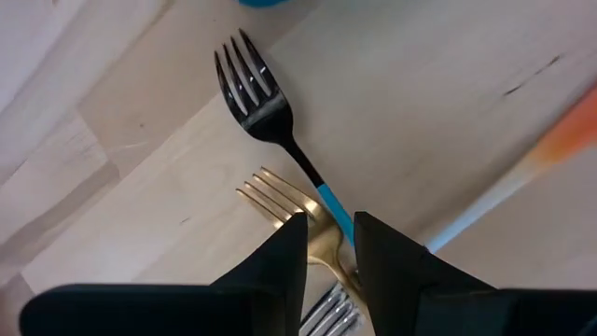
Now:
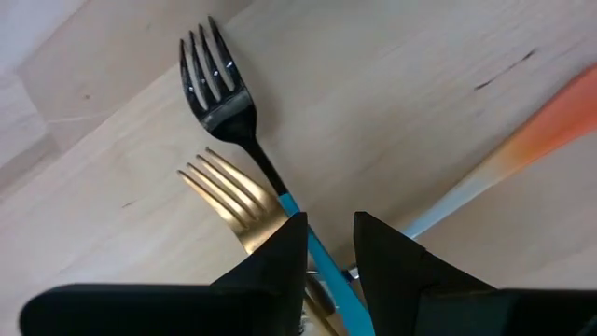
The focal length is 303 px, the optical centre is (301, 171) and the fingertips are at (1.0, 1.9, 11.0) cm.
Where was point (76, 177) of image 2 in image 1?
[136, 199]
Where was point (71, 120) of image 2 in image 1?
[129, 147]
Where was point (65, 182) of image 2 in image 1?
[127, 203]
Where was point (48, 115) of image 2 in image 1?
[108, 144]
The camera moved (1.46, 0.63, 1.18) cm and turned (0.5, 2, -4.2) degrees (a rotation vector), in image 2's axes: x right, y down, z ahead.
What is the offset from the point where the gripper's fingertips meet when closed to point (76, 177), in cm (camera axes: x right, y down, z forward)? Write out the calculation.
In image 1: (136, 199)
Lens distortion: small
With the camera's turn undone = (136, 199) rotated by (-0.5, -2, 4.2) degrees = (120, 189)
Parallax in x = 120 - 76 = 44 px
Pixels from centre = 120 - 301 = -181 px
Depth = (focal length * move right - pixels from centre * move ahead) / parallax = (303 * 1.46 - (-181) * 1.18) / 44 = (442.38 - (-213.58)) / 44 = 655.96 / 44 = 14.9 cm
Right of the camera = (x - centre x) * depth / focal length = (76 - 301) * 14.9 / 303 = -11.1 cm
Down from the camera = (y - centre y) * depth / focal length = (177 - 171) * 14.9 / 303 = 0.3 cm
From the fingertips = (right, down, depth) - fingertips = (-11.1, 0.3, 14.9) - (1.0, 1.9, 11.0) = (-12.1, -1.6, 3.9) cm
Between the fingers? no
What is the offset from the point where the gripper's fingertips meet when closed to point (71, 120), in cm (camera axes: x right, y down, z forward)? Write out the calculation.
In image 1: (129, 147)
Lens distortion: small
With the camera's turn undone = (129, 147) rotated by (-0.5, -2, 4.2) degrees = (117, 136)
Parallax in x = 117 - 71 = 46 px
Pixels from centre = 117 - 301 = -184 px
Depth = (focal length * move right - pixels from centre * move ahead) / parallax = (303 * 1.46 - (-184) * 1.18) / 46 = (442.38 - (-217.12)) / 46 = 659.5 / 46 = 14.3 cm
Right of the camera = (x - centre x) * depth / focal length = (71 - 301) * 14.3 / 303 = -10.9 cm
Down from the camera = (y - centre y) * depth / focal length = (120 - 171) * 14.3 / 303 = -2.4 cm
From the fingertips = (right, down, depth) - fingertips = (-10.9, -2.4, 14.3) - (1.0, 1.9, 11.0) = (-11.9, -4.3, 3.3) cm
Between the fingers? no
